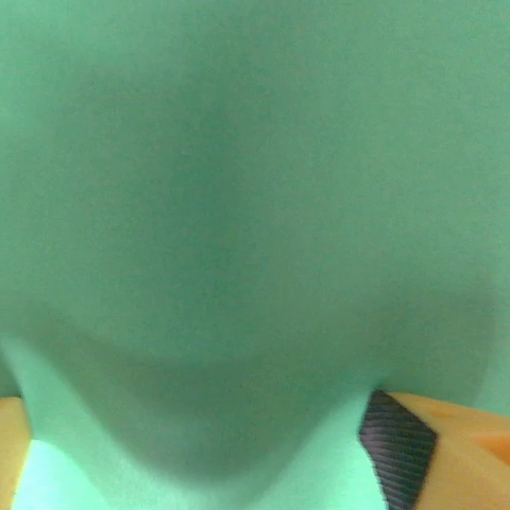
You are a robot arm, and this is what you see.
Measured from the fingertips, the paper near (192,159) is 57 mm away.
